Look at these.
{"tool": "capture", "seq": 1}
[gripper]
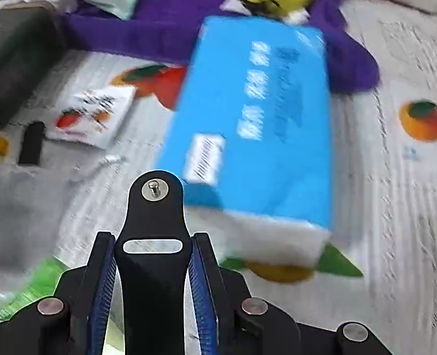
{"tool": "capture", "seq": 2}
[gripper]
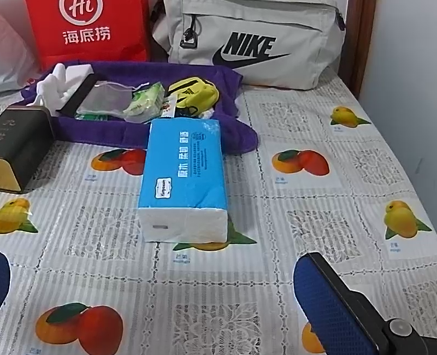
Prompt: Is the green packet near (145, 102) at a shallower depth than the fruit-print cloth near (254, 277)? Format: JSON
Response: {"result": false}

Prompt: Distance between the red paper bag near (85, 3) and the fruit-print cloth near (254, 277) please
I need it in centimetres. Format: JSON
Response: {"result_cm": 53.6}

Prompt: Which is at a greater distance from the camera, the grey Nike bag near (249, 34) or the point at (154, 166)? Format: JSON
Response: {"result": "grey Nike bag near (249, 34)"}

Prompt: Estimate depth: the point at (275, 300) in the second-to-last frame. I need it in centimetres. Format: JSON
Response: {"result_cm": 17.4}

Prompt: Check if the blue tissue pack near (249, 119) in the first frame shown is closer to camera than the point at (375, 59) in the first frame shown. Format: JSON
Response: {"result": true}

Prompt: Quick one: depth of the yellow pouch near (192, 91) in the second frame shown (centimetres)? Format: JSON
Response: {"result_cm": 52.6}

